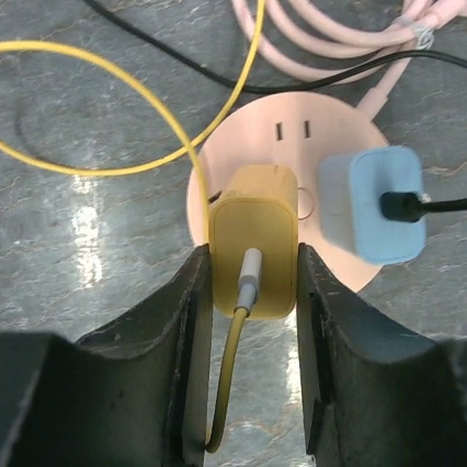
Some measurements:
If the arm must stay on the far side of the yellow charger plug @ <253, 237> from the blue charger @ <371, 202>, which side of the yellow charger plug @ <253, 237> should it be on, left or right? left
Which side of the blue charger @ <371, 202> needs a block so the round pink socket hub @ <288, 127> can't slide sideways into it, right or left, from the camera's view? left
